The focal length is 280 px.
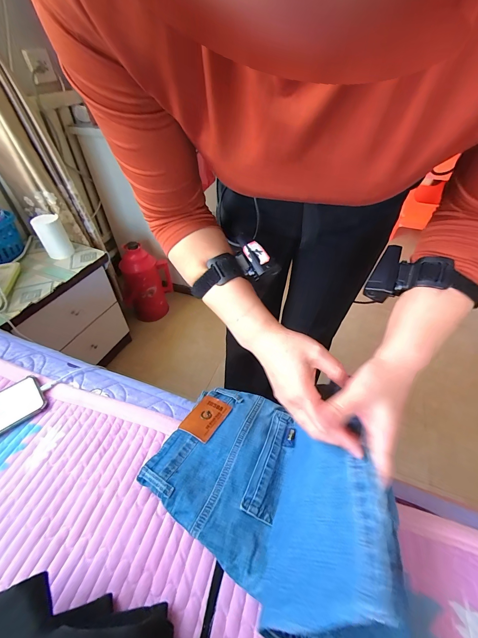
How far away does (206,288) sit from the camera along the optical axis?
337 mm

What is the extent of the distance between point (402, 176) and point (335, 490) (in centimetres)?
29.7

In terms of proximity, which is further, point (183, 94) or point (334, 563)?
point (334, 563)

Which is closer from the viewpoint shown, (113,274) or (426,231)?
(426,231)

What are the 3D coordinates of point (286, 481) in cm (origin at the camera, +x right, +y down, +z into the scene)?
(6.1, 20.8, 35.4)

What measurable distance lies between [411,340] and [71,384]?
1.727 feet

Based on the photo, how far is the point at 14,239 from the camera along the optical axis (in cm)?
91.4

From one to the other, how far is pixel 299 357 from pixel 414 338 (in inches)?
4.83

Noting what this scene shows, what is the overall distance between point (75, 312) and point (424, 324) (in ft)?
3.01

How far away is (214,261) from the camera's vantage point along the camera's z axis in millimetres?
332

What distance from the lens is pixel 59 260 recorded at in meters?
0.88

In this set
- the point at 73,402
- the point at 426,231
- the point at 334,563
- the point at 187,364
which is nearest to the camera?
the point at 334,563

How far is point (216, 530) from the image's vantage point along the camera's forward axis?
1.056ft

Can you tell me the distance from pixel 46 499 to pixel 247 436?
0.904 feet

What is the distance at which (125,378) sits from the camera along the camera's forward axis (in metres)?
0.52

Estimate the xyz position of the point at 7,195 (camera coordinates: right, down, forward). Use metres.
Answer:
(-0.811, -0.433, 0.965)

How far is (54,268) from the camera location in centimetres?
88.9

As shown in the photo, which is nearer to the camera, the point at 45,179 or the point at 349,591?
the point at 349,591

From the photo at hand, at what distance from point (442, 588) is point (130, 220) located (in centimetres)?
147.4

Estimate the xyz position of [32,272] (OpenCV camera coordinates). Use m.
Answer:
(-0.650, -0.148, 0.869)

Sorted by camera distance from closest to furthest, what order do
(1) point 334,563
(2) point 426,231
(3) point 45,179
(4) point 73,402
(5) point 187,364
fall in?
(1) point 334,563, (2) point 426,231, (4) point 73,402, (3) point 45,179, (5) point 187,364

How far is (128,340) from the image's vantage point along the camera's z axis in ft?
3.86

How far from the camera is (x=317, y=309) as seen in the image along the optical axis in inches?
22.90
